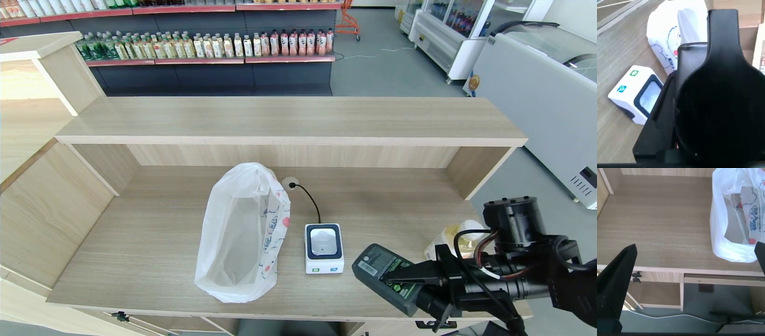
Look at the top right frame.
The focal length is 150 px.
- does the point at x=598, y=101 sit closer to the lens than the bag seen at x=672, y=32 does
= Yep
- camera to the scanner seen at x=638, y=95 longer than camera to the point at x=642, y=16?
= Nope
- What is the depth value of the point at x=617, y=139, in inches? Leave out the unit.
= 13.3
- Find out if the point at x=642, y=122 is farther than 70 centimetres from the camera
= Nope
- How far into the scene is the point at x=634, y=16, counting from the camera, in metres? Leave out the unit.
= 0.352
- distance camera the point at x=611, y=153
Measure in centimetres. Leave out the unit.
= 32.7
